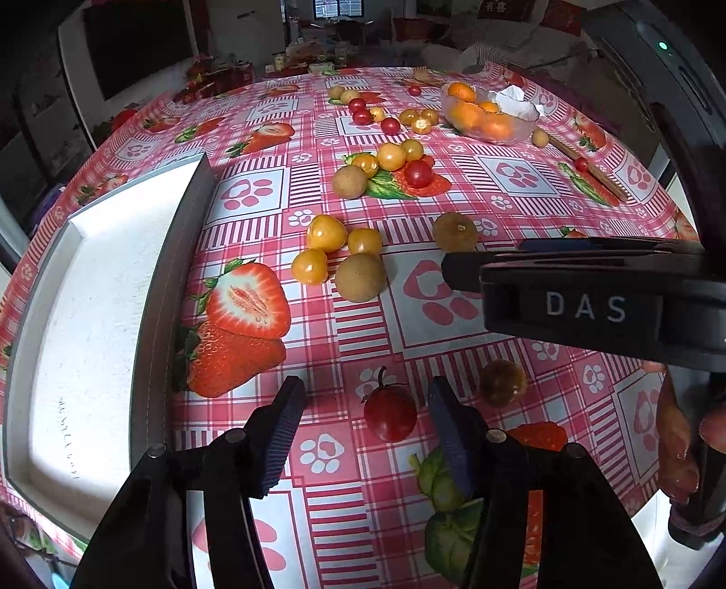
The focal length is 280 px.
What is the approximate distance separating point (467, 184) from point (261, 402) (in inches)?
8.66

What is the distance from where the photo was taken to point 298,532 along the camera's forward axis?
0.296 ft

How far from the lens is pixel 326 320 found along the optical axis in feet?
0.474

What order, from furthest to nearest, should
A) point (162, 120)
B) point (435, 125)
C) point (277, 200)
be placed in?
point (162, 120) → point (435, 125) → point (277, 200)

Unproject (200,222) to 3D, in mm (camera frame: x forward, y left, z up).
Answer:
(182, 128, 68)

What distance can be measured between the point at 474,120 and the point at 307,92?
312mm

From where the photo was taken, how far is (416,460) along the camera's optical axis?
0.108m

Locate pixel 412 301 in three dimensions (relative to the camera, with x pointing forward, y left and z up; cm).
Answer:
(15.0, -2.5, 0.5)

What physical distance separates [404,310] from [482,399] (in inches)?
2.41

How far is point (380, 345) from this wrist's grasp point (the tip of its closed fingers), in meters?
0.020

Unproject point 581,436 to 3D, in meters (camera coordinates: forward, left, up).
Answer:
(0.105, -0.116, -0.068)

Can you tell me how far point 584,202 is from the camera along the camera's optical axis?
0.212 meters

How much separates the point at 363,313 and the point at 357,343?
0.058 ft

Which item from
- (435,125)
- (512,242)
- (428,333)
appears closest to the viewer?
(428,333)

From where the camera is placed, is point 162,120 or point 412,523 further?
point 162,120

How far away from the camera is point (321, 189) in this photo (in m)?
0.204

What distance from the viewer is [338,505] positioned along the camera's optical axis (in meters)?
0.098

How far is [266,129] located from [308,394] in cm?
31.6

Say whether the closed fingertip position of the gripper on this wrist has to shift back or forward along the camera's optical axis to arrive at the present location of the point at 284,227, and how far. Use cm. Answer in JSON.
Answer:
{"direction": "forward", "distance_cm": 5.1}

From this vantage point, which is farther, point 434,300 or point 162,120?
point 162,120

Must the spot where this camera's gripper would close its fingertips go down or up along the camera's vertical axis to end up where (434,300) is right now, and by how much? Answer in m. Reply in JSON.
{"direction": "up", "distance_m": 0.040}

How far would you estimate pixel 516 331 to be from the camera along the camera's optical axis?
6.9 cm

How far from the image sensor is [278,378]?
0.128 m

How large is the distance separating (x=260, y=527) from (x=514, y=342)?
157mm

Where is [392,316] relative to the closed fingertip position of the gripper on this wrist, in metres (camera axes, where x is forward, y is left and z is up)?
(0.015, -0.014, 0.031)

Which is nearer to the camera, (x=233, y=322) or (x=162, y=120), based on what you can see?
(x=233, y=322)

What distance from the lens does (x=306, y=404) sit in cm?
12.0
